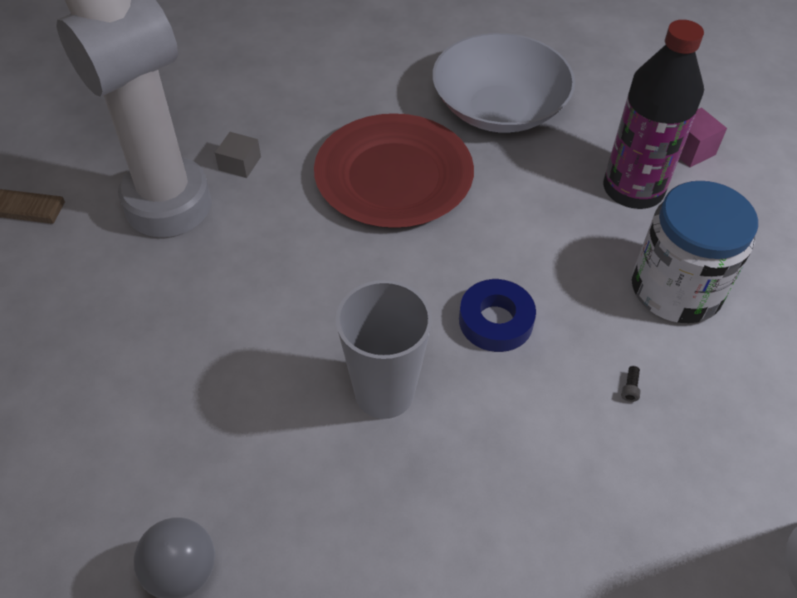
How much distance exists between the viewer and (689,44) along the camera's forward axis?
71.1 centimetres

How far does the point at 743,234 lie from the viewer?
69.0 cm

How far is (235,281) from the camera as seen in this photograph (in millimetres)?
790

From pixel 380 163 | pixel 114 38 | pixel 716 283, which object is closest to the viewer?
pixel 114 38

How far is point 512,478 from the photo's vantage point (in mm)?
674

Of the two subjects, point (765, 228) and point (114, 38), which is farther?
point (765, 228)

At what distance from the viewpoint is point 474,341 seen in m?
0.746

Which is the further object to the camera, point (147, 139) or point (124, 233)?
point (124, 233)

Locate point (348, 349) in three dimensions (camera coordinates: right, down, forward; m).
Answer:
(-0.037, 0.037, 0.622)

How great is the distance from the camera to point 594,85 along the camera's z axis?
96.5 centimetres

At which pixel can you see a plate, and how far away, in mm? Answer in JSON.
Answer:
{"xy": [393, 170], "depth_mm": 874}

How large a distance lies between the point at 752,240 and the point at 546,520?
293 millimetres

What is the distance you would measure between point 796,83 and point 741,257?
1.271 feet

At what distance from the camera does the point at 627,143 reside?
79.9 cm

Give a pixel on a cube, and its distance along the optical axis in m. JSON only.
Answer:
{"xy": [702, 139], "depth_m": 0.858}

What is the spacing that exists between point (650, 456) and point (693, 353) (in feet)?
0.378

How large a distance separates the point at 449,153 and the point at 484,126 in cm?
4.5

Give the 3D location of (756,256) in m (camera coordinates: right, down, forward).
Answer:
(0.347, -0.041, 0.815)

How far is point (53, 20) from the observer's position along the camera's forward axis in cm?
102.9
